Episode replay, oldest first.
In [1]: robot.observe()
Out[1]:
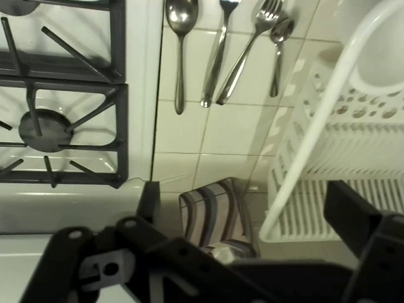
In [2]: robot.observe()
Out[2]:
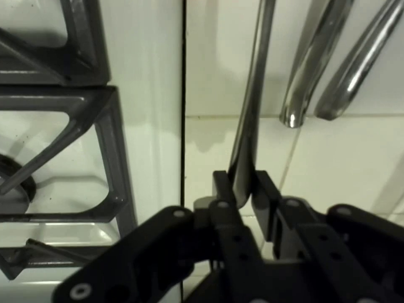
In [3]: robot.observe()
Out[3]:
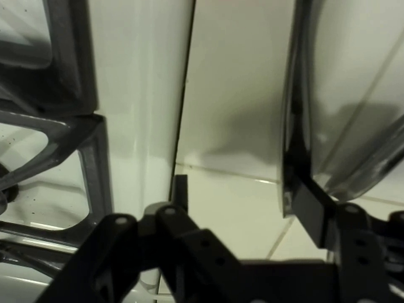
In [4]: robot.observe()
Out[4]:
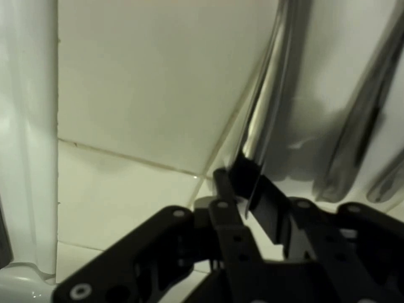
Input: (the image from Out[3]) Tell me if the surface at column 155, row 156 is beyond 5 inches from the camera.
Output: Yes.
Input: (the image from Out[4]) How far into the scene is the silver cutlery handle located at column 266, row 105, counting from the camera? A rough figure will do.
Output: Approximately 5 inches.
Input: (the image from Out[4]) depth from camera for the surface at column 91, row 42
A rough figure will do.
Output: Approximately 5 inches.
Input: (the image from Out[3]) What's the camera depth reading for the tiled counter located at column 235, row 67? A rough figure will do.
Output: Approximately 5 inches.
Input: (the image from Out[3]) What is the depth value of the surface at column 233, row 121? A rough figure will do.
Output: Approximately 6 inches.
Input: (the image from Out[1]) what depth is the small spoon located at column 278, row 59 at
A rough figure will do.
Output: Approximately 17 inches.
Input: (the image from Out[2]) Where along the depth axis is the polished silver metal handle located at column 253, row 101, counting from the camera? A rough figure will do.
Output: Approximately 6 inches.
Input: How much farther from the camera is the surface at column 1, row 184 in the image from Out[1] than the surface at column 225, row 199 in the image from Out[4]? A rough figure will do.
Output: 17 inches.
